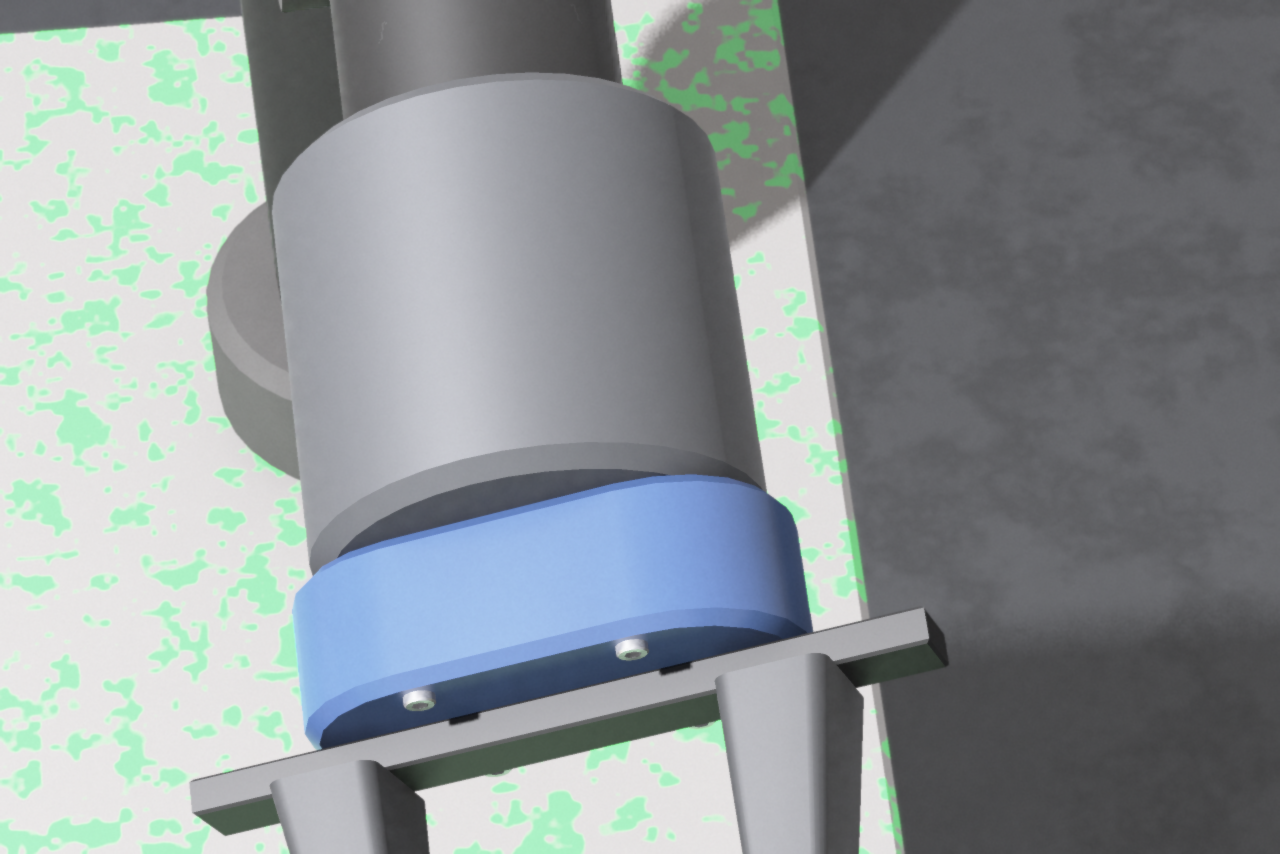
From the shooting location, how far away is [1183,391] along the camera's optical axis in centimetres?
211.8

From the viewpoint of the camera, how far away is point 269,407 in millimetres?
987

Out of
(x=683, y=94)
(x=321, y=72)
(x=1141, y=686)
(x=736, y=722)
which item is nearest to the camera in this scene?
(x=736, y=722)

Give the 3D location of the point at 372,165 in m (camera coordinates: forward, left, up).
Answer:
(0.681, 0.041, 0.040)

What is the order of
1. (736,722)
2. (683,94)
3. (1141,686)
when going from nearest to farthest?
1. (736,722)
2. (683,94)
3. (1141,686)

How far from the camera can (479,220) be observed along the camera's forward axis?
67.1 cm

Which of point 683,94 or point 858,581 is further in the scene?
point 683,94

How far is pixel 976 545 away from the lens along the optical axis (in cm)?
205.7

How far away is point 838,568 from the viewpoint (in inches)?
38.73

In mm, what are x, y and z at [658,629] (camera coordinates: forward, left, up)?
(654, -3, -30)

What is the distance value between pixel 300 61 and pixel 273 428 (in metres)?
0.104

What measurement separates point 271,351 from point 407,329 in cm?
32.1

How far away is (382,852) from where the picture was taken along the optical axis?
0.666 m

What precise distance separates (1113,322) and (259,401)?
1.204 m

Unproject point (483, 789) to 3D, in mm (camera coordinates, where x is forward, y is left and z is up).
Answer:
(945, 34, -78)

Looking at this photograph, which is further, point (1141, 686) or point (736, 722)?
point (1141, 686)

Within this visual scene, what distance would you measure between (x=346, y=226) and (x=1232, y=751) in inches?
52.70

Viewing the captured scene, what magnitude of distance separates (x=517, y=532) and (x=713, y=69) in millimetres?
443

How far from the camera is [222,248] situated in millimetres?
1011

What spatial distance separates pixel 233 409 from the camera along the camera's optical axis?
1004 millimetres

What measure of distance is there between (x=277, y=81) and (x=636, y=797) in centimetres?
17.0

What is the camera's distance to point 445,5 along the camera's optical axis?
0.702 m

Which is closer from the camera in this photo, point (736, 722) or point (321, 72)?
point (736, 722)
